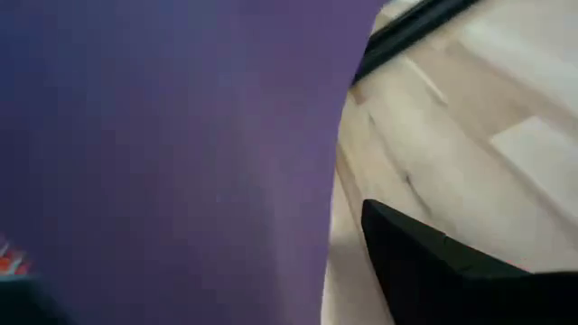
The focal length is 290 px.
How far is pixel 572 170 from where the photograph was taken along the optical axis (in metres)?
0.23

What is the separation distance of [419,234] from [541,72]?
1.061ft

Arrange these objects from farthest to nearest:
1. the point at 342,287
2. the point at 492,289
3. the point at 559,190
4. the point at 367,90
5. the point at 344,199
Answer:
the point at 367,90, the point at 344,199, the point at 342,287, the point at 559,190, the point at 492,289

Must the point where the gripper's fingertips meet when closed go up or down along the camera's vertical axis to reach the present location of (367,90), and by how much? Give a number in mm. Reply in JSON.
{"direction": "up", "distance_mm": 131}

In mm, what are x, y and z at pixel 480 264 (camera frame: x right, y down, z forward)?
(42, 22, 63)

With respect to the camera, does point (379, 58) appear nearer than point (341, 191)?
No

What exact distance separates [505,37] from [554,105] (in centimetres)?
13.1

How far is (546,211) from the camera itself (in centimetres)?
21.8

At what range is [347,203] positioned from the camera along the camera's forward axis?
33.8cm

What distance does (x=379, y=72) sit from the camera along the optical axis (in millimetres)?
461

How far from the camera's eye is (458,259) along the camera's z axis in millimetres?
64

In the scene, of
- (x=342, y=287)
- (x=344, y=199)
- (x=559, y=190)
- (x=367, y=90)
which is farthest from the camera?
(x=367, y=90)

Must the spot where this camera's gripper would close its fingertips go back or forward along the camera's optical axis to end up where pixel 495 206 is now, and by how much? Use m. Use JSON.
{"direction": "forward", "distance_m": 0.132}

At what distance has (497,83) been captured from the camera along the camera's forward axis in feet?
1.03

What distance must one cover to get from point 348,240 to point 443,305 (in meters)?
0.25

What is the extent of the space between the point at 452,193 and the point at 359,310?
5.32 inches

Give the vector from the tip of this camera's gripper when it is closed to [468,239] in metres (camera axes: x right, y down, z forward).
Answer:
(0.137, 0.044, 0.129)

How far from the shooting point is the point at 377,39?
494 millimetres

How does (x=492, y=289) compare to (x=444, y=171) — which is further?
(x=444, y=171)

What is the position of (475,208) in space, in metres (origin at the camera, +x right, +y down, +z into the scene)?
(0.161, 0.039, 0.250)

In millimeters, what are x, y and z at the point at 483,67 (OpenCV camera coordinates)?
(230, -113, 341)

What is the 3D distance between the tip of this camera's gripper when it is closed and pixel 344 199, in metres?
0.24

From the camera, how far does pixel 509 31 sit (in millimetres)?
350

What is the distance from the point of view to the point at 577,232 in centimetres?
20.1

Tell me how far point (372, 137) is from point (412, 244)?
0.32 metres

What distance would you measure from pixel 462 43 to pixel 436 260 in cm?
41.9
